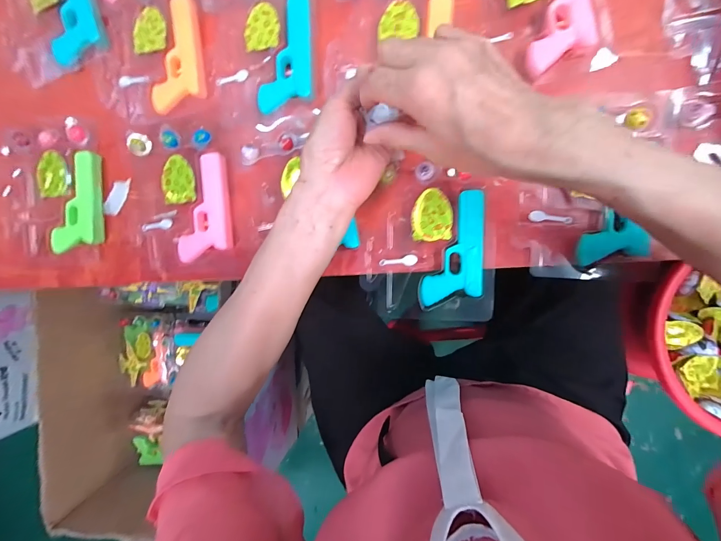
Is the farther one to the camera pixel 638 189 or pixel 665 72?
pixel 665 72

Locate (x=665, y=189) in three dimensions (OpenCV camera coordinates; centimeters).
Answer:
(18.3, -4.9, 19.4)

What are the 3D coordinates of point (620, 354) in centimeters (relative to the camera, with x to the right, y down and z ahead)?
(37.4, 12.1, 46.6)

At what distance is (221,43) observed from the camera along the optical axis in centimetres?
36.8

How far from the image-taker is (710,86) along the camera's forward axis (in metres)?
0.300

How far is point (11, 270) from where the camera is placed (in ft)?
1.635

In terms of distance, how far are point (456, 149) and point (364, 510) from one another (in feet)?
0.867

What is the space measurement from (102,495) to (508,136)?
0.975 m

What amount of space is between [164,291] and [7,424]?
1042 millimetres

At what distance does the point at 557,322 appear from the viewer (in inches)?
17.65

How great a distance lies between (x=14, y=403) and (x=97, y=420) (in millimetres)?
836

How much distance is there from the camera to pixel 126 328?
0.714m

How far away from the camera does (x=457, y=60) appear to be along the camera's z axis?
195mm

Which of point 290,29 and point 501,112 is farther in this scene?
point 290,29

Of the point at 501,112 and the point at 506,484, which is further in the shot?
the point at 506,484

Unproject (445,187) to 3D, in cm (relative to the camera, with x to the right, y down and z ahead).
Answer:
(9.1, -8.8, 34.5)

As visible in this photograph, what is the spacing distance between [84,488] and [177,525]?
66.9 cm

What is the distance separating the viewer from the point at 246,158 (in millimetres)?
361

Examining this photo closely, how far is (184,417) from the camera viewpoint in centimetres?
28.2

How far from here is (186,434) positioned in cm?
28.0

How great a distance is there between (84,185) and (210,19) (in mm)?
242

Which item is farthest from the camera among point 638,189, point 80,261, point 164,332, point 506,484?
point 164,332

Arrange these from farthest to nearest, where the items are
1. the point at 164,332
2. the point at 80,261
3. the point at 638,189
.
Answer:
the point at 164,332 > the point at 80,261 > the point at 638,189
